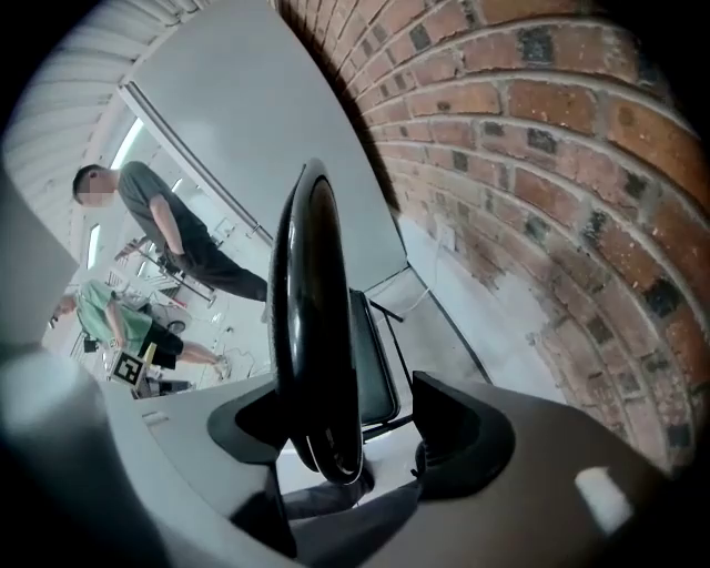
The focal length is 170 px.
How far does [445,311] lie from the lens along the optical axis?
2.414 ft

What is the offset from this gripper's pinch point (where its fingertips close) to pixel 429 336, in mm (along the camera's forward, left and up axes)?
(601, -347, -168)

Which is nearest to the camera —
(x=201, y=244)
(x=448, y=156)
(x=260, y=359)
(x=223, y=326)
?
(x=448, y=156)

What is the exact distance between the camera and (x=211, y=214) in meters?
3.07

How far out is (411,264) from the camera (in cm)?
90.2

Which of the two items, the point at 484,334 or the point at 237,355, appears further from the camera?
the point at 237,355

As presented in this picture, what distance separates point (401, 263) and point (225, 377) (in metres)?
1.79

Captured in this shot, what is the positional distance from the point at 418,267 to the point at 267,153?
0.79m

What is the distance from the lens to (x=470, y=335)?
21.02 inches

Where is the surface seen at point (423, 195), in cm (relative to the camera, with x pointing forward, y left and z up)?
(46.4, -21.3, 28.9)

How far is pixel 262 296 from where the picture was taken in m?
1.00

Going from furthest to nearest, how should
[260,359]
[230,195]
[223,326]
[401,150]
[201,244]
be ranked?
[223,326]
[260,359]
[201,244]
[230,195]
[401,150]

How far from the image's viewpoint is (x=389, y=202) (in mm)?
822

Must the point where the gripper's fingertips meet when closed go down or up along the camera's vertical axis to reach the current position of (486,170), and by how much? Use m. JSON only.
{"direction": "up", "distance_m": 0.248}

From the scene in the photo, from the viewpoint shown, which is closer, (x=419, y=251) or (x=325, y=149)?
(x=325, y=149)

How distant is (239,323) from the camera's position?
1.58 m

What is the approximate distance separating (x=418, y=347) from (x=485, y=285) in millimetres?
423

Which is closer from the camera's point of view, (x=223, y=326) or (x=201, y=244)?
(x=201, y=244)

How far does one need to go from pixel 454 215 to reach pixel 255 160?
2.053 ft

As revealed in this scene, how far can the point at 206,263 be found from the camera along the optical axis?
2.353 ft

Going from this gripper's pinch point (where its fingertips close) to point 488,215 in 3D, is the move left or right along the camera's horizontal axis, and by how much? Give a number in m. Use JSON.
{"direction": "right", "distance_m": 0.265}

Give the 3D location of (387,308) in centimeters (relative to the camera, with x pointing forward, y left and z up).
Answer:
(87.9, -17.5, -11.2)

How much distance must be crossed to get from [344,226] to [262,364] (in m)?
1.14

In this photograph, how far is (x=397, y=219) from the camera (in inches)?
31.29

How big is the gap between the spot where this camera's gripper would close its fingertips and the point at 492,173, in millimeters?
341

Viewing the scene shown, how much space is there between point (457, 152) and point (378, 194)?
43.2 centimetres

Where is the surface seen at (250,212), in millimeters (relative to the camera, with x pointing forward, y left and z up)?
(531, 389, 281)
